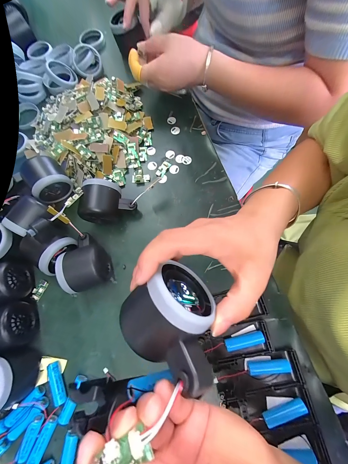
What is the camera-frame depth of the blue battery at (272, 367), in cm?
23.7
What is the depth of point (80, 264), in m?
0.248
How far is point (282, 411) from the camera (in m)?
0.216
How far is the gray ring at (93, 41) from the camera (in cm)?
43.8
